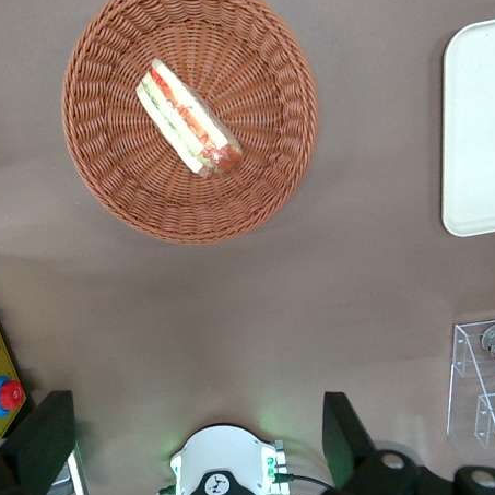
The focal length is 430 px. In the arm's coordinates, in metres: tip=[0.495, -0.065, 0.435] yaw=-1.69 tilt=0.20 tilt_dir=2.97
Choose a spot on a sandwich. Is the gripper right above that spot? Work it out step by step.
Sandwich: at (189, 117)
Going straight down, the gripper lands at: (224, 186)
Gap right in the picture ≈ -0.033 m
Gap up in the picture ≈ 0.090 m
Picture right, in the arm's axes = (cos(yaw), sin(yaw)) = (cos(-1.69), sin(-1.69)) = (-0.119, -0.993)
Picture up, in the arm's axes = (-sin(yaw), cos(yaw)) = (0.993, -0.119)
Move = gap right * picture right + gap up * picture up = -0.033 * (-0.119, -0.993) + 0.090 * (0.993, -0.119) = (0.093, 0.022) m
Goal = tip + move = (0.495, -0.065) + (0.093, 0.022) = (0.588, -0.043) m
Length of the move = sqrt(0.093^2 + 0.022^2) = 0.096 m
Lined up (within 0.02 m)? 0.096 >= 0.02, so no
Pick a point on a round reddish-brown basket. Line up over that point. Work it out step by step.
Round reddish-brown basket: at (105, 179)
Going straight down, the gripper lands at: (224, 186)
Gap right in the picture ≈ -0.148 m
Gap up in the picture ≈ 0.016 m
Picture right, in the arm's axes = (cos(yaw), sin(yaw)) = (cos(-1.69), sin(-1.69)) = (-0.119, -0.993)
Picture up, in the arm's axes = (-sin(yaw), cos(yaw)) = (0.993, -0.119)
Move = gap right * picture right + gap up * picture up = -0.148 * (-0.119, -0.993) + 0.016 * (0.993, -0.119) = (0.034, 0.145) m
Goal = tip + move = (0.495, -0.065) + (0.034, 0.145) = (0.529, 0.080) m
Length of the move = sqrt(0.034^2 + 0.145^2) = 0.149 m
Lined up to begin with (within 0.02 m)? 0.149 >= 0.02, so no
